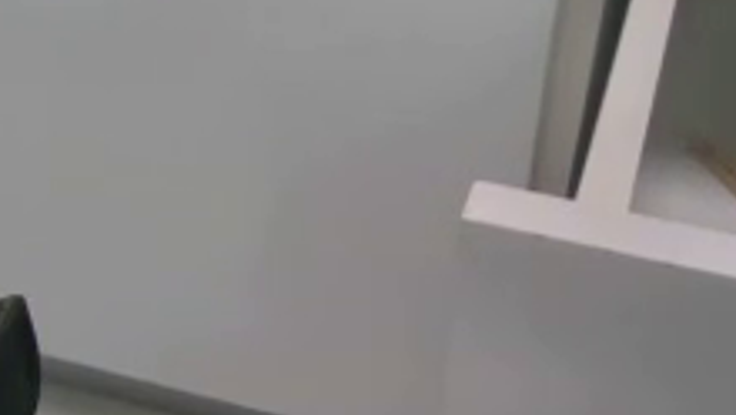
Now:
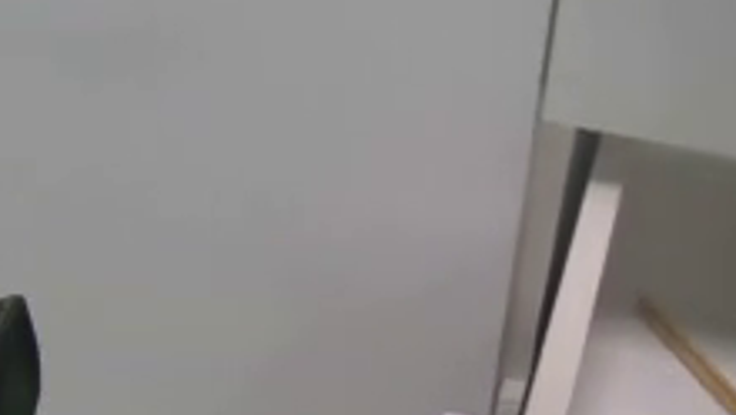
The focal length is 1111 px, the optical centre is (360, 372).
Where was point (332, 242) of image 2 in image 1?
[328, 57]
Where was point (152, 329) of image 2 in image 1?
[119, 185]
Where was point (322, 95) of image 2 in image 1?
out of view
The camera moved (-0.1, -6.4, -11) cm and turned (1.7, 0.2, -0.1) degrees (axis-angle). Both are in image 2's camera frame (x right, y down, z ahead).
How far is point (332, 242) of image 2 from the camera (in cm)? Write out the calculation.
Match in image 1: (328, 57)
Lens distortion: small
With the camera's turn undone = (328, 57) rotated by (-1.7, -0.2, 0.1) degrees = (325, 92)
Disparity in y = 92 − 242 = -150 px
Pixels from centre = 92 − 372 = -280 px
Depth = (focal length × move down − pixels from centre × move ahead) / disparity = (1111 × (-6.4) − (-280) × (-11)) / (-150) = (-7110.4 − 3080) / (-150) = -10190.4 / (-150) = 67.9 cm
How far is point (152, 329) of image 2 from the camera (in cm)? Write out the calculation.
Match in image 1: (119, 185)
Lens distortion: small
With the camera's turn undone = (119, 185) rotated by (-1.7, -0.2, 0.1) degrees = (116, 218)
Disparity in y = 218 − 329 = -111 px
Pixels from centre = 218 − 372 = -154 px
Depth = (focal length × move down − pixels from centre × move ahead) / disparity = (1111 × (-6.4) − (-154) × (-11)) / (-111) = (-7110.4 − 1694) / (-111) = -8804.4 / (-111) = 79.3 cm
